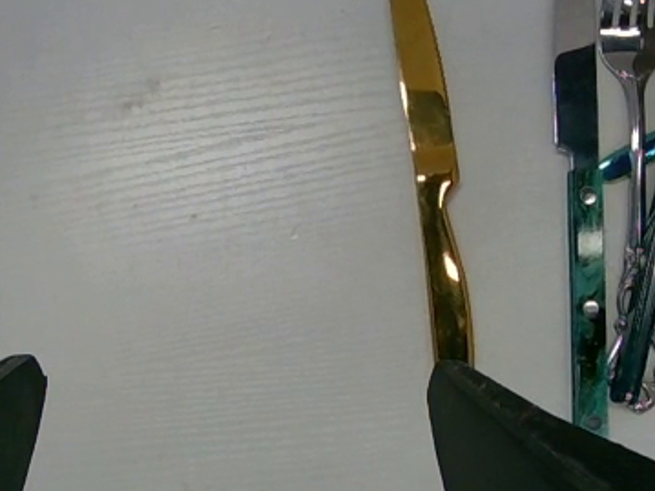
[request] Hit the green-handled knife near 579,172 from its right side, as seen in the image: would it move toward the picture's middle?
[reply] Yes
[request] If the photo were rotated 90 degrees clockwise, which would be further left: the green-handled knife near 579,172 or the teal handle near 586,249?
[reply] The teal handle
[request] If the photo were cut along a vertical line running between the silver fork near 634,119 and the gold knife near 435,152, which piece would hold the silver fork near 634,119, the right or left one?
[reply] Right
[request] If a divider is placed between the teal handle near 586,249 and the gold knife near 435,152, on which side of it in the image does the gold knife near 435,152 end up, right or left?
[reply] Left
